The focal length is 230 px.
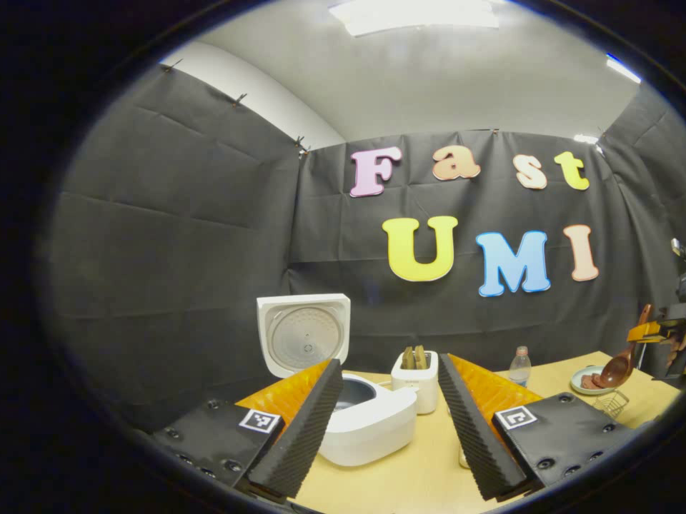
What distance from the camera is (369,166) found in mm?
1229

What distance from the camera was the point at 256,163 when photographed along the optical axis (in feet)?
3.758

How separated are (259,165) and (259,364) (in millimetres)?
1206

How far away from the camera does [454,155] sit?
1.010 m

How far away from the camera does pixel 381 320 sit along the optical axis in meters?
1.007

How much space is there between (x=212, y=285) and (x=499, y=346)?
4.280 feet

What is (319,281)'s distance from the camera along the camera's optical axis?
1179 millimetres

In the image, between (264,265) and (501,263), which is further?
(264,265)

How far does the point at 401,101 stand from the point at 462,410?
3.094 metres

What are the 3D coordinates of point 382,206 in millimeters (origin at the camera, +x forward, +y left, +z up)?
(1132, -197, 296)

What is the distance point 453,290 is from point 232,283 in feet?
3.308

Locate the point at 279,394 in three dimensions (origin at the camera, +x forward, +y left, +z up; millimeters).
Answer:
(102, 40, -85)

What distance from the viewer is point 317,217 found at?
50.74 inches

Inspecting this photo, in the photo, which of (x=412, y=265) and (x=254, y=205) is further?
(x=254, y=205)

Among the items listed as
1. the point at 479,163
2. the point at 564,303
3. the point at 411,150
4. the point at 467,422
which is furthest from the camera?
the point at 411,150

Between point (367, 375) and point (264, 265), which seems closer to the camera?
point (367, 375)

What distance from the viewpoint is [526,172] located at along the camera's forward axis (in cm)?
84.4

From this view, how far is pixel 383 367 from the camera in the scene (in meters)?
0.957

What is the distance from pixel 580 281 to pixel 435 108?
103.47 inches

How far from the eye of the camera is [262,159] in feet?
3.884

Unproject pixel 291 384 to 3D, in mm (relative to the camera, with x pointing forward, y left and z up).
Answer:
(114, 35, -85)

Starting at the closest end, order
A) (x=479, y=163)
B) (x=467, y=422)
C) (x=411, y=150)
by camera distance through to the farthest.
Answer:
1. (x=467, y=422)
2. (x=479, y=163)
3. (x=411, y=150)

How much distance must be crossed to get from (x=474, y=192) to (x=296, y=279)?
107.3 centimetres
